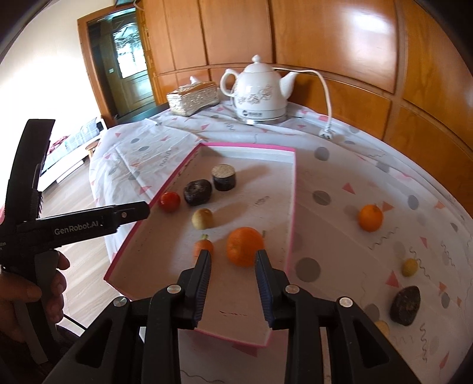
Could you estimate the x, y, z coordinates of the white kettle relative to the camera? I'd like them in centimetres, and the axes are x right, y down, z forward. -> (7.0, -27.8, 38.7)
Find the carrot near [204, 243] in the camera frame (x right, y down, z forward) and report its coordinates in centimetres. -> (-3.0, 4.1, 19.4)
